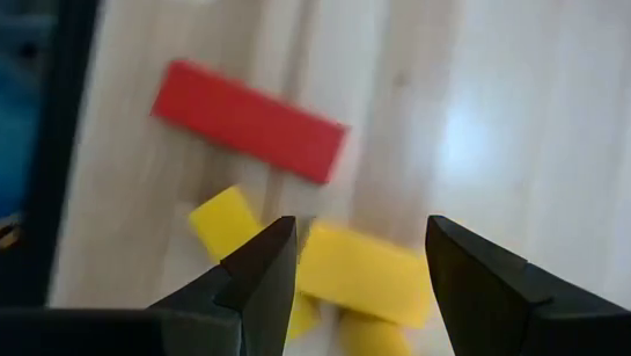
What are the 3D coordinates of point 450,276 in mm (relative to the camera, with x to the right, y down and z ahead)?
(31, 23, 86)

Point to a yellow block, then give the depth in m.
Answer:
(367, 274), 0.160 m

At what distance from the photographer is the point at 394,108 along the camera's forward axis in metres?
0.19

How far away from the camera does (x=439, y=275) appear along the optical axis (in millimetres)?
92

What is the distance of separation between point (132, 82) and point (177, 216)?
7.1cm

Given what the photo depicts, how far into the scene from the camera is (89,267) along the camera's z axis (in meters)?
0.19

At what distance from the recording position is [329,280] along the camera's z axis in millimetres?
160

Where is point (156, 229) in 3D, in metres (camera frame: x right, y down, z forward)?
(-0.079, 0.025, 0.189)

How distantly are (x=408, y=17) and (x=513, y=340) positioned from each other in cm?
16.6

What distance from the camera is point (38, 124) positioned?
18.9cm

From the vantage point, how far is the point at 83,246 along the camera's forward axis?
0.19 meters

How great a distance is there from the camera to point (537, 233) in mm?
188

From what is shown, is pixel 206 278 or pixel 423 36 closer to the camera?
pixel 206 278

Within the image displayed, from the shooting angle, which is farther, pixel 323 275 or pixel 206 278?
pixel 323 275

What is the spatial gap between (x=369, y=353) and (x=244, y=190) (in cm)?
9.4

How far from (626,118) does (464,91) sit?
8.6cm

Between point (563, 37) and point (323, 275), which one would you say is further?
point (563, 37)

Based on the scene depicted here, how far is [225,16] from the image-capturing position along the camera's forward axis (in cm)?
18.8
